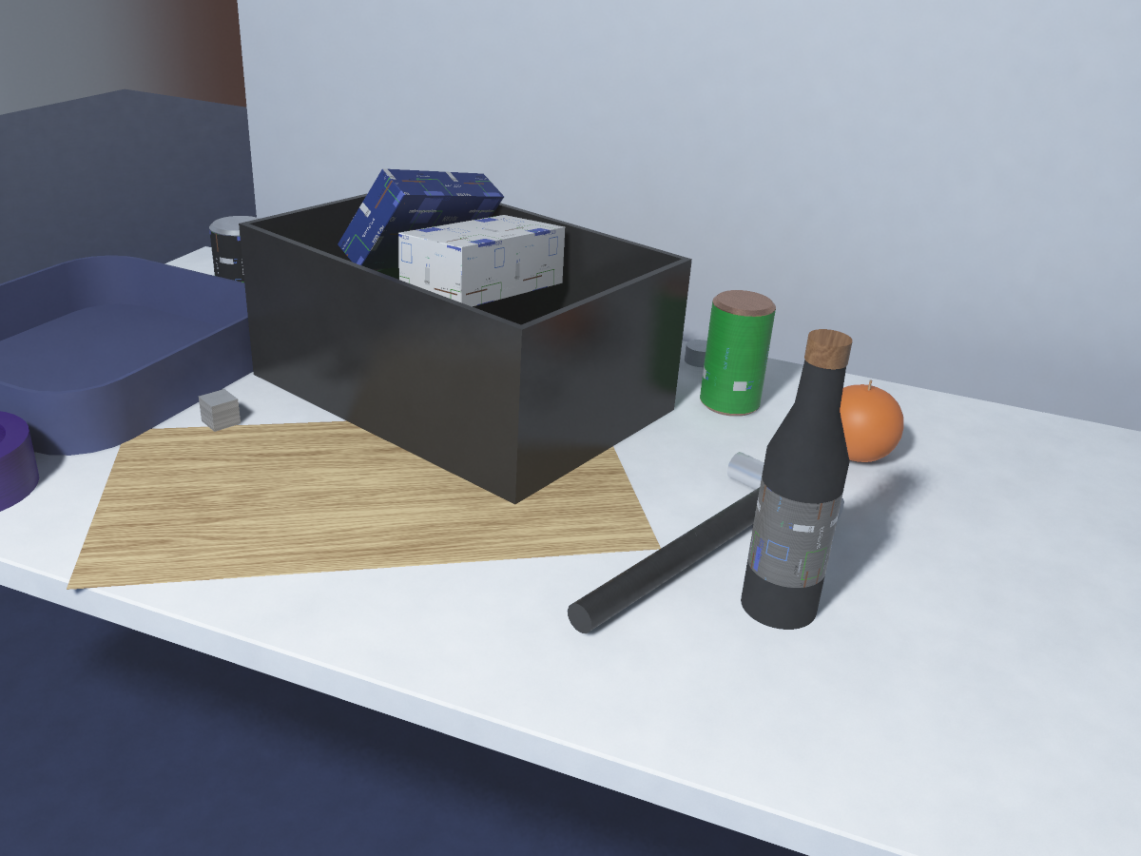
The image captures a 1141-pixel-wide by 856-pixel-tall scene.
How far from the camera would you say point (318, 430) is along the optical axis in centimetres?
101.7

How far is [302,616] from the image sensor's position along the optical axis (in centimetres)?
76.6

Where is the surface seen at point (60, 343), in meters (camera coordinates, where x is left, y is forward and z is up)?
(0.575, 1.151, 0.095)

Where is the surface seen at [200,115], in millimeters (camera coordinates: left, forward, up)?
(2145, 5913, 1809)

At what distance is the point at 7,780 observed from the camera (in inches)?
64.93

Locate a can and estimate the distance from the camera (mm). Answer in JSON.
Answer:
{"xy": [737, 352], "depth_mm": 1059}

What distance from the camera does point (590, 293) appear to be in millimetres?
1109

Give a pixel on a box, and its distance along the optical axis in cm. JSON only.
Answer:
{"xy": [414, 210], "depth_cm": 103.3}

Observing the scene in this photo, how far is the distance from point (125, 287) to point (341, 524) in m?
0.57

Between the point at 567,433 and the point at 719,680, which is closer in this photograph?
the point at 719,680

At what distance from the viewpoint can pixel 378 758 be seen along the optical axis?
1.74 meters

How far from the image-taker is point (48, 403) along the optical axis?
921mm

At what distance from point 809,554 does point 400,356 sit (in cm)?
41.8

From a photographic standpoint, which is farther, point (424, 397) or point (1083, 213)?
point (1083, 213)

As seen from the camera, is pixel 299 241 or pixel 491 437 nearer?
pixel 491 437

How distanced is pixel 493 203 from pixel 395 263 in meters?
0.13

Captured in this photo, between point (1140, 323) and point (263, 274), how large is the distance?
99.9cm

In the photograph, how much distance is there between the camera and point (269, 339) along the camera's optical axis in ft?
3.52

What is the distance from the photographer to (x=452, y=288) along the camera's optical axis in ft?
3.23
